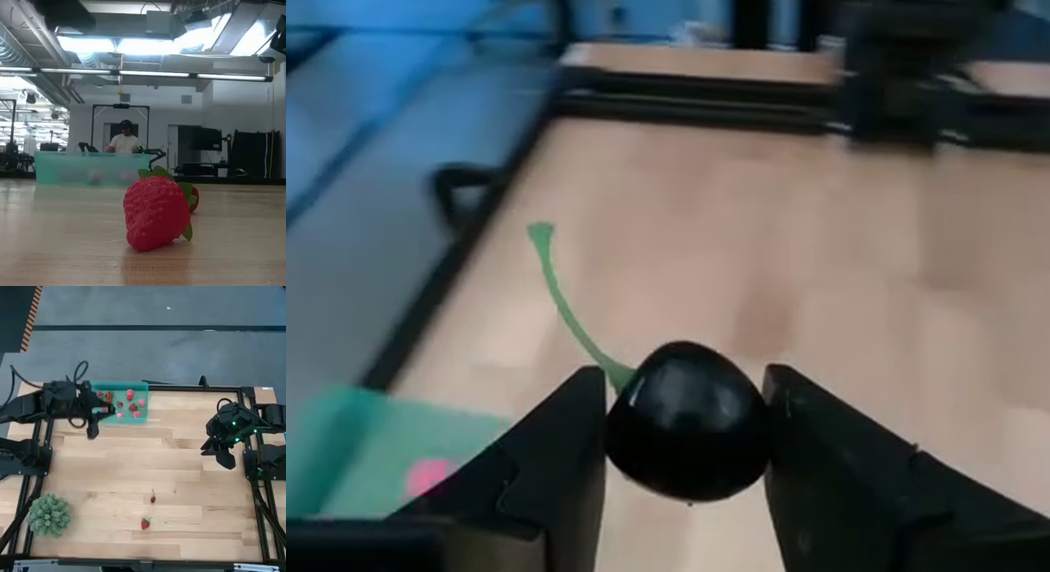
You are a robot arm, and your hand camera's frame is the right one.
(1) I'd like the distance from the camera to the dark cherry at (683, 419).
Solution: 96 mm.
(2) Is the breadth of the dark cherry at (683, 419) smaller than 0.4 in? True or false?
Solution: False
